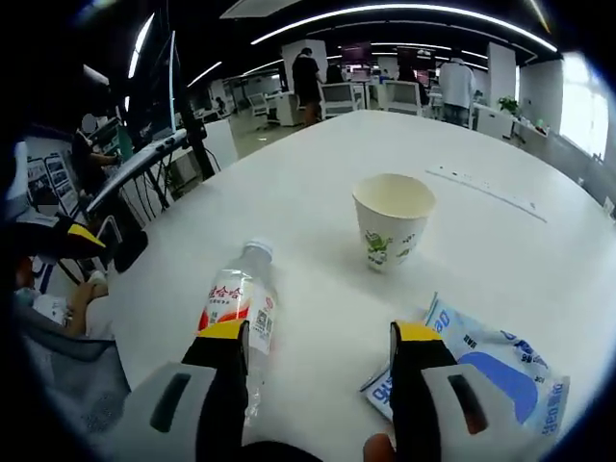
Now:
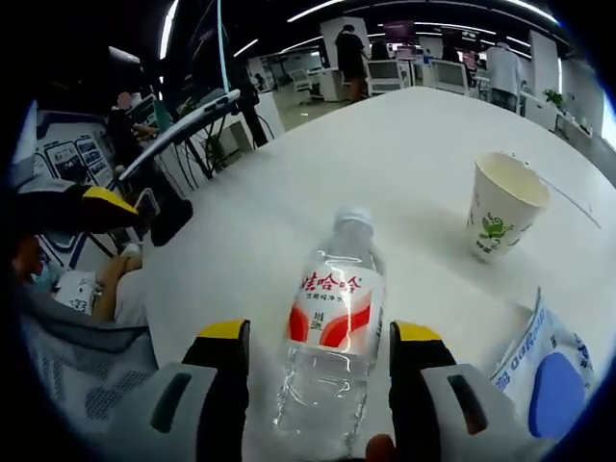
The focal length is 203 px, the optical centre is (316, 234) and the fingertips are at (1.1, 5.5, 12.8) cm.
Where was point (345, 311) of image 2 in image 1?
[230, 311]
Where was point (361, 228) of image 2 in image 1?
[259, 252]
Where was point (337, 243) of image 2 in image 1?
[239, 263]
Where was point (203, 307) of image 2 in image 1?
[158, 329]
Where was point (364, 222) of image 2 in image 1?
[261, 247]
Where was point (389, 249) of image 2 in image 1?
[291, 269]
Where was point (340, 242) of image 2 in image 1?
[242, 263]
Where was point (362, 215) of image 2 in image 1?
[259, 242]
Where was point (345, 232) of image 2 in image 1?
[247, 255]
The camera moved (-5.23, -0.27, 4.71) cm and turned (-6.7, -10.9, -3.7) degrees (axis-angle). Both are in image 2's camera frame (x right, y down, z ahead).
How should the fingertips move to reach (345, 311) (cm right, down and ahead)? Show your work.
In image 1: (230, 311)
Lens distortion: too large to triangulate
Depth by eye ≈ 9.5 cm
Right of the camera ≈ 1.5 cm
Down from the camera ≈ 3.8 cm
From the fingertips = (right, down, depth) - fingertips = (1.5, 3.8, 9.5) - (1.1, 5.5, 12.8) = (0.4, -1.7, -3.3) cm
Between the fingers? maybe
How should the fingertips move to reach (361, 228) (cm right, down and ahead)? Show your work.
In image 1: (259, 252)
Lens distortion: small
Without the rotation = (259, 252) rotated by (6.7, 10.9, 3.7) degrees = (299, 226)
Disparity in x = 299 - 361 = -62 px
Pixels from centre = 299 - 316 = -17 px
Depth = (focal length * move right - pixels from centre * move ahead) / disparity = (203 * (-5.23) - (-17) * 4.71) / (-62) = (-1061.69 - (-80.07)) / (-62) = -981.62 / (-62) = 15.8 cm
Right of the camera = (x - centre x) * depth / focal length = (361 - 316) * 15.8 / 203 = 3.5 cm
Down from the camera = (y - centre y) * depth / focal length = (228 - 234) * 15.8 / 203 = -0.5 cm
From the fingertips = (right, down, depth) - fingertips = (3.5, -0.5, 15.8) - (1.1, 5.5, 12.8) = (2.4, -6.0, 3.0) cm
Between the fingers? no
